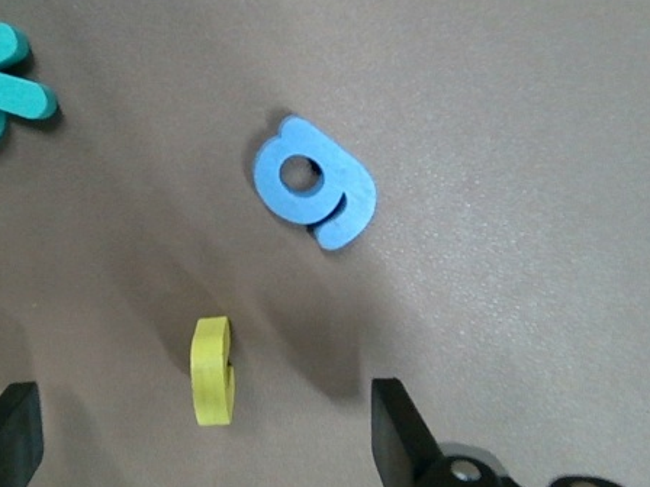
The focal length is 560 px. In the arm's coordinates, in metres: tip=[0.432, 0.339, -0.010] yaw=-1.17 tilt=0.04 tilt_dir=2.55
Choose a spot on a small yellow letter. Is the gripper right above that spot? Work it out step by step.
Small yellow letter: pixel (214, 371)
Where the gripper would land: (206, 387)
Gap right in the picture ≈ 0.005 m
Gap up in the picture ≈ 0.019 m
Picture right, in the arm's axes = (cos(yaw), sin(yaw)) = (cos(-1.17), sin(-1.17)) = (0.390, -0.921)
Picture up, in the arm's axes = (-sin(yaw), cos(yaw)) = (0.921, 0.390)
Move = gap right · picture right + gap up · picture up = 0.005 · (0.390, -0.921) + 0.019 · (0.921, 0.390) = (0.019, 0.003) m
Target = tip + move = (0.432, 0.339) + (0.019, 0.003) = (0.451, 0.342) m
Distance to move = √(0.019² + 0.003²) = 0.019 m
Lined up (within 0.02 m)? 0.019 < 0.02, so yes
